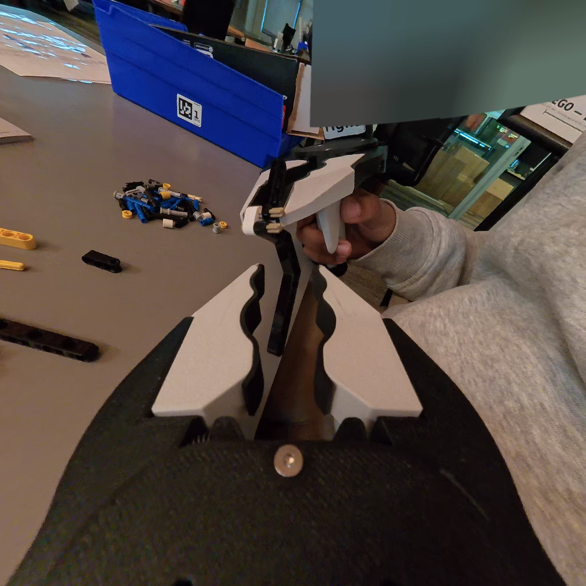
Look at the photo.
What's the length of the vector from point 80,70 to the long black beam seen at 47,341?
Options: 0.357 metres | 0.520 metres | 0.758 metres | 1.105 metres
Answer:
0.520 metres
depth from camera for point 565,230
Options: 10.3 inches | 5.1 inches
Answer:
5.1 inches
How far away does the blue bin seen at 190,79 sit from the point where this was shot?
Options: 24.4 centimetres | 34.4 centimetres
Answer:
34.4 centimetres
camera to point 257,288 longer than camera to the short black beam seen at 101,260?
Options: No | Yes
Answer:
No
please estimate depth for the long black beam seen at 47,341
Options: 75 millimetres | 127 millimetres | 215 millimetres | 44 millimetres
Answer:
127 millimetres
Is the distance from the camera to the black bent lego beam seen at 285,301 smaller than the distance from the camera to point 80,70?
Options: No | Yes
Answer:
Yes
